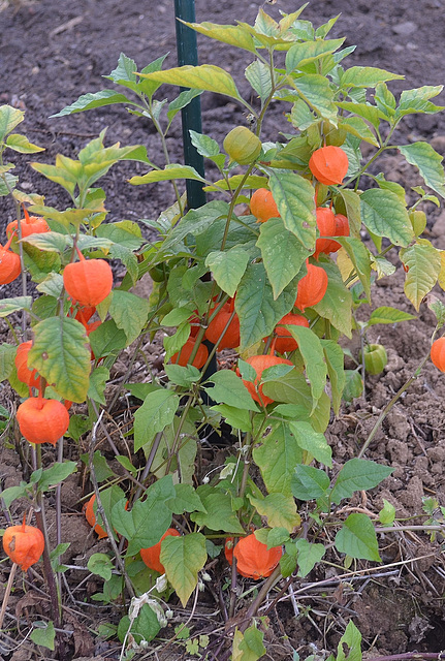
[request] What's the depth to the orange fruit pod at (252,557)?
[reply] 100.6 cm or so.
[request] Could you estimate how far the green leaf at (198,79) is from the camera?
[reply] Roughly 92.9 cm from the viewpoint.
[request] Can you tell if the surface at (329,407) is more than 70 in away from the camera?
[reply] no
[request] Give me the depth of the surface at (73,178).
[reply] Maybe 86.3 cm.
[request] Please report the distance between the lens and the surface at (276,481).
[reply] About 99.7 cm from the camera.
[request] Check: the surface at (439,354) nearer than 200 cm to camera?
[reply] yes
